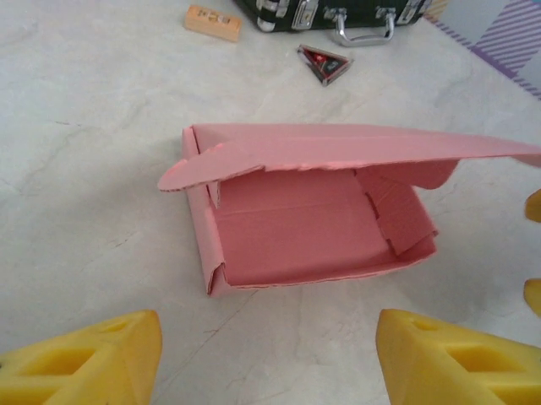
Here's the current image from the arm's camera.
### How far away does the small orange tile @ (x=212, y=22) sit from the point where this was shot in mm?
about 361 millimeters

### If you measured straight from the paper box @ (x=296, y=236) to the point at (x=47, y=239) with a ruler, what would you get in mm?
about 158 millimeters

### which one is more distant the point at (x=292, y=163) or the paper box @ (x=296, y=236)
the paper box @ (x=296, y=236)

### Is the point at (x=310, y=196) less than 400 millimeters from the camera? Write 1 for yes and 0 for no.
1

### Let me know how far beyond the point at (x=103, y=376) the point at (x=213, y=375) sits along the viewing direction. In mm, please.
about 113 millimeters

